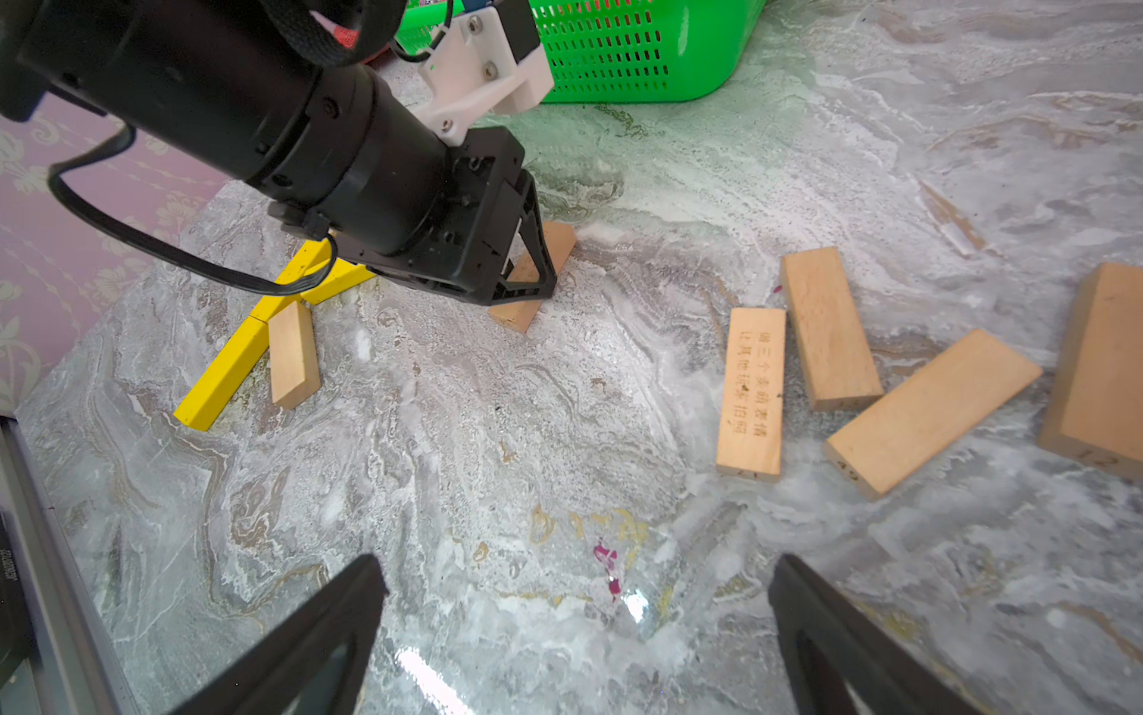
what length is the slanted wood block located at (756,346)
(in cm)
7.7 cm

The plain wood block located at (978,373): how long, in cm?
7.7 cm

